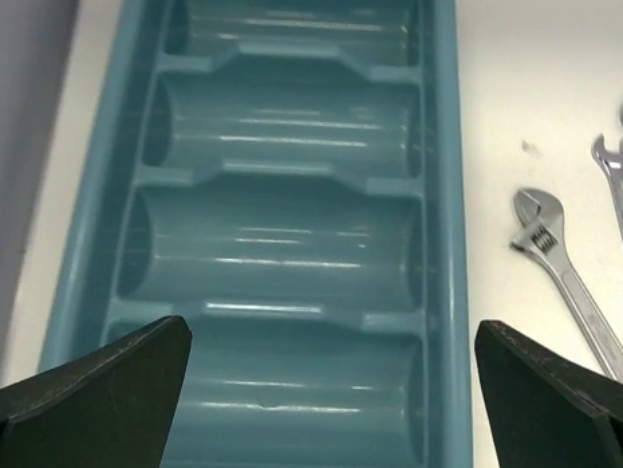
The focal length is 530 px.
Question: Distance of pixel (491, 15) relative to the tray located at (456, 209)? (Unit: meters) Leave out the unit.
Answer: 0.31

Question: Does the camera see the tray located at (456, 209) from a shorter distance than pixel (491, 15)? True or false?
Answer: true

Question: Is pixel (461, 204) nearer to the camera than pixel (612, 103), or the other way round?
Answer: pixel (461, 204)

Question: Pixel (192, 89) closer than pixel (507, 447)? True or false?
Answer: false

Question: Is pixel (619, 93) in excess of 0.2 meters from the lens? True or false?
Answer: true

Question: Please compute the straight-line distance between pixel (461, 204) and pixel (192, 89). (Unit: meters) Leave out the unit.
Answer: 0.28

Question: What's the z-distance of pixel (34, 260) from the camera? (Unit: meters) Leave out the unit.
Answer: 0.51

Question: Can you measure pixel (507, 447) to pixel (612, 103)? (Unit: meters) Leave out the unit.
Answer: 0.53

